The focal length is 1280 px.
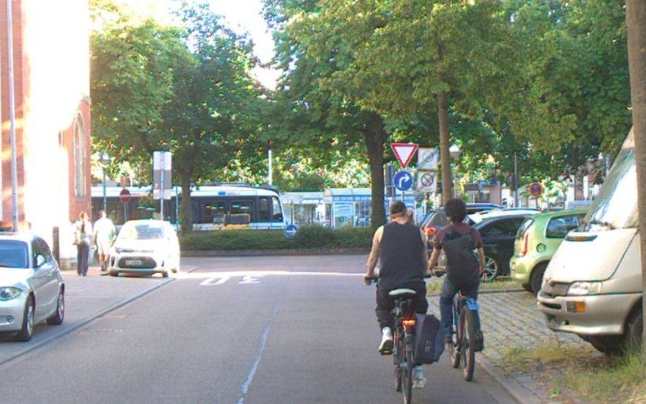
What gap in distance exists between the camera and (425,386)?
11.2 meters

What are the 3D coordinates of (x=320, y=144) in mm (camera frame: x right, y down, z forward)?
(-97, -2505, 58928)

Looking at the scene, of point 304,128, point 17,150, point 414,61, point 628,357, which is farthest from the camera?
point 304,128

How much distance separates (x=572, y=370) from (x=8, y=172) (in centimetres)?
2517

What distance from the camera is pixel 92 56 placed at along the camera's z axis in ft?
155

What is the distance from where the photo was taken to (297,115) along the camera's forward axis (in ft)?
177

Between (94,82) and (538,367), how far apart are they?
35.7 meters

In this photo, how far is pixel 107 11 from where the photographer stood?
157 feet

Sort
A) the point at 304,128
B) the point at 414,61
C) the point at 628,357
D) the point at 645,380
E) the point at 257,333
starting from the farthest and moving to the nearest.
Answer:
the point at 304,128, the point at 414,61, the point at 257,333, the point at 628,357, the point at 645,380

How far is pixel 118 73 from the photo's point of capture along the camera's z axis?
152ft

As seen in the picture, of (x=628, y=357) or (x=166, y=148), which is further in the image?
(x=166, y=148)

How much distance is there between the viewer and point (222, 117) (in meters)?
56.6

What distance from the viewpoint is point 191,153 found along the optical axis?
57.8m

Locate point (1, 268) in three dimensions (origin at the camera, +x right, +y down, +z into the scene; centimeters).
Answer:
(-452, 88, 1806)

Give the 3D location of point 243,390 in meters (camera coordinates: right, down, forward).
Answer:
(-0.76, 1.71, 12.18)

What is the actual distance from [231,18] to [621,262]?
4819cm

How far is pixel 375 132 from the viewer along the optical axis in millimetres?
57224

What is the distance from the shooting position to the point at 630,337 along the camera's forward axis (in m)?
12.8

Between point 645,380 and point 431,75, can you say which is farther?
point 431,75

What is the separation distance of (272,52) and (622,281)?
46223mm

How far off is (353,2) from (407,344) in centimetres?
1467

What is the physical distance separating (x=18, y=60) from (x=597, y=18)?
21.8 m
